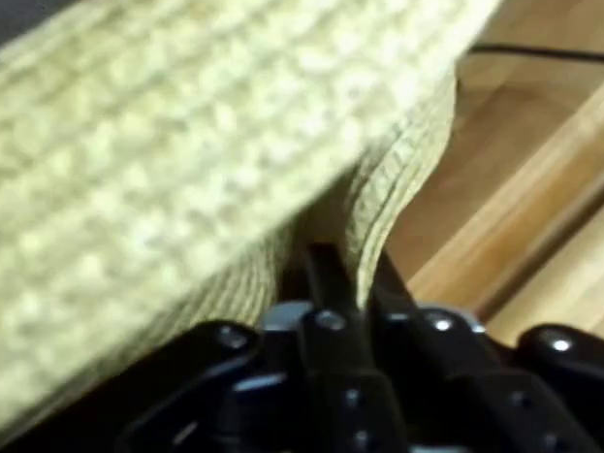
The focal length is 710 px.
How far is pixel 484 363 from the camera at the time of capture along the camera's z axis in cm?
12.0

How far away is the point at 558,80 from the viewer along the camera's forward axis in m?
0.239

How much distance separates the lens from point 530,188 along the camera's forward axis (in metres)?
0.217

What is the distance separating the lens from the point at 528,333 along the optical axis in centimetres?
13.2

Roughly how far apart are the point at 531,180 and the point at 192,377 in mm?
143

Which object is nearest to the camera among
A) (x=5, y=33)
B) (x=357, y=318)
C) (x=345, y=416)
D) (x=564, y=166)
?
(x=345, y=416)

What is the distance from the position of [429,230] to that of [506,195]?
25mm

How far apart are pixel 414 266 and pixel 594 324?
0.052 m

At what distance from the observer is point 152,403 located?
0.333ft

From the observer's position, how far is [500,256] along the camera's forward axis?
21.0 cm

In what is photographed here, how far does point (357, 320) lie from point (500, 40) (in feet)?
0.575

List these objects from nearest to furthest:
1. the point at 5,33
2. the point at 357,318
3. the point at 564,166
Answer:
the point at 357,318 → the point at 564,166 → the point at 5,33

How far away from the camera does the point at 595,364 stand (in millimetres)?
122

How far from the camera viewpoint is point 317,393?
10.0 centimetres

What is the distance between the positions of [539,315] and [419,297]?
0.034 m

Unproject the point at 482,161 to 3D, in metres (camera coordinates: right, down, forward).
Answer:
(0.057, -0.021, 0.236)

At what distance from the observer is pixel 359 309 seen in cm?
14.2

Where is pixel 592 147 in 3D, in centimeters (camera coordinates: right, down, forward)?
(8.1, -2.2, 21.4)

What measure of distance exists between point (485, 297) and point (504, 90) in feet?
0.272

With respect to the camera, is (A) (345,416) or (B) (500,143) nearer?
(A) (345,416)

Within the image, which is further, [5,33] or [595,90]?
[5,33]

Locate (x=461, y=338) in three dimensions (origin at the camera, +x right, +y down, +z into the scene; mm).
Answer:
(27, 19, 128)
